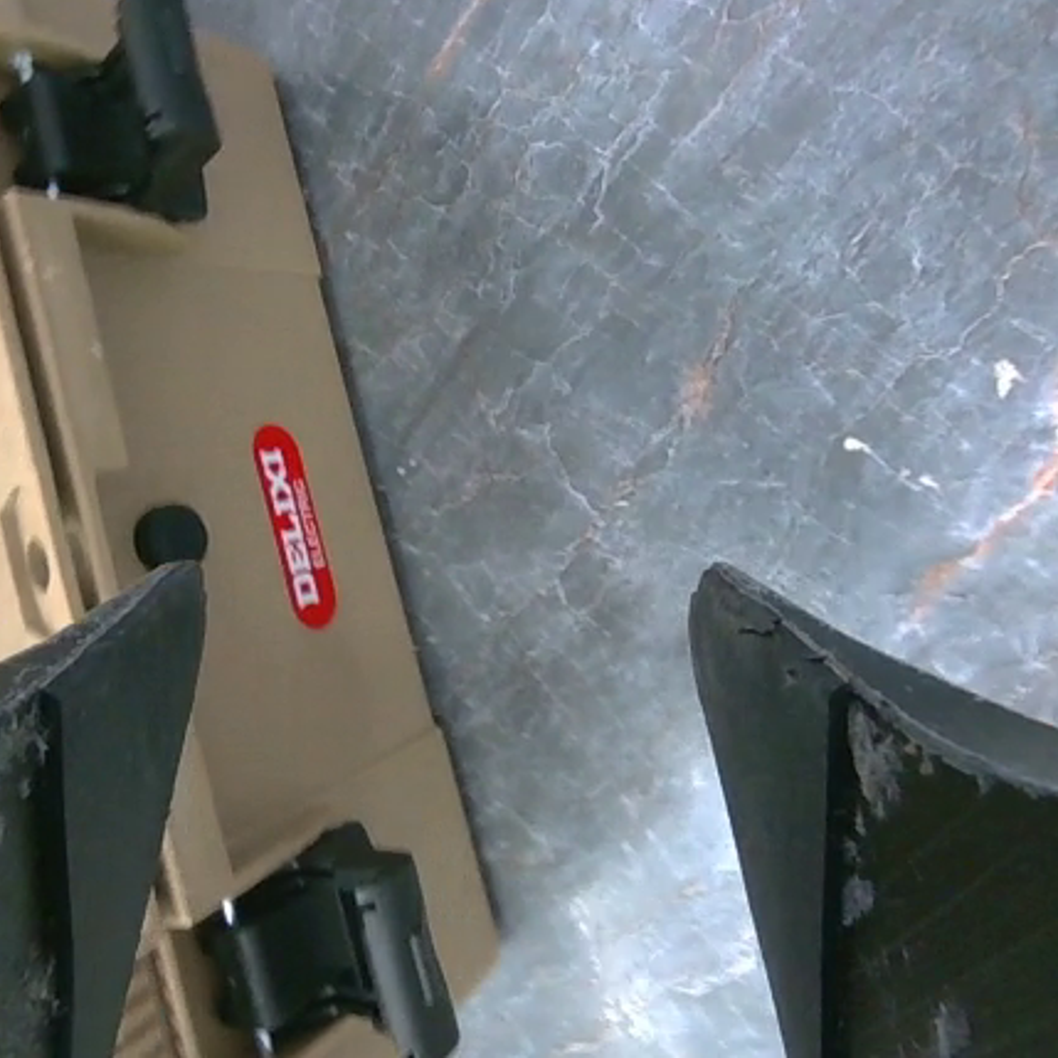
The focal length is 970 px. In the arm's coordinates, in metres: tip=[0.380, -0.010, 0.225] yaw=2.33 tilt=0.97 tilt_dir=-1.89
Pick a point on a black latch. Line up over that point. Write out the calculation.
Black latch: pixel (326, 940)
Going straight down, the gripper lands at: (802, 480)
Gap right in the image ≈ -0.107 m
Gap up in the image ≈ -0.136 m
Image right, in the arm's axes = (cos(yaw), sin(yaw)) = (cos(2.33), sin(2.33)) = (-0.688, 0.725)
Image up, in the arm's axes = (-sin(yaw), cos(yaw)) = (-0.725, -0.688)
Move = gap right · image right + gap up · image up = -0.107 · (-0.688, 0.725) + (-0.136) · (-0.725, -0.688) = (0.172, 0.016) m
New position = tip + move = (0.380, -0.010) + (0.172, 0.016) = (0.552, 0.006) m
Distance to move = √(0.172² + 0.016²) = 0.173 m
Lined up to begin with (within 0.02 m)? 0.173 ≥ 0.02, so no
